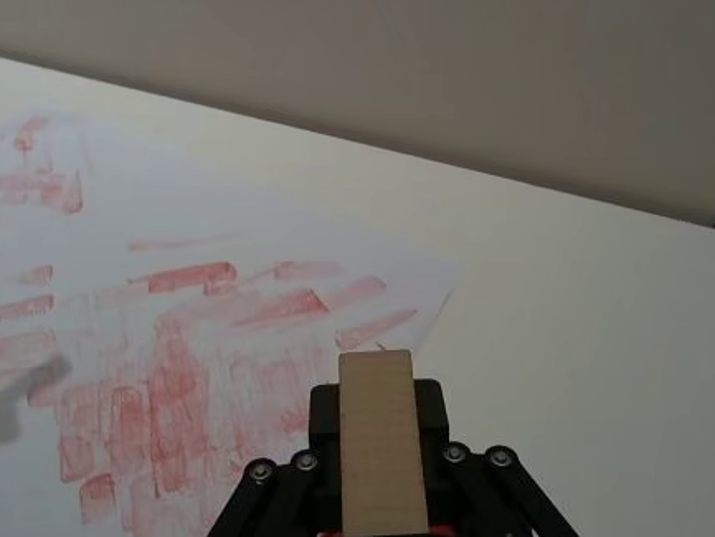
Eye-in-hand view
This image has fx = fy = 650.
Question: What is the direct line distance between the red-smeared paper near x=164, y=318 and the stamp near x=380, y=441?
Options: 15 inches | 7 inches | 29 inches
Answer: 7 inches

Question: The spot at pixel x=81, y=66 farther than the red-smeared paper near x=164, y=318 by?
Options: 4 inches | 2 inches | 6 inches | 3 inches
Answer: 6 inches

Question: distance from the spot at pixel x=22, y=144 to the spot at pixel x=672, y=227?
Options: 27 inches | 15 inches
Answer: 15 inches

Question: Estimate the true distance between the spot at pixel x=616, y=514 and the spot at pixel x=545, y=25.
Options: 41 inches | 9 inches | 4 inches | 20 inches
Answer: 9 inches

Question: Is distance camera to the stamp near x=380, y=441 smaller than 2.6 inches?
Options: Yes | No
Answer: No

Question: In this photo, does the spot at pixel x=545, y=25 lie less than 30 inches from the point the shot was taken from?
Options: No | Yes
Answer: Yes

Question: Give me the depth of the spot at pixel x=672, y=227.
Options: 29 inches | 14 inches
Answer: 14 inches

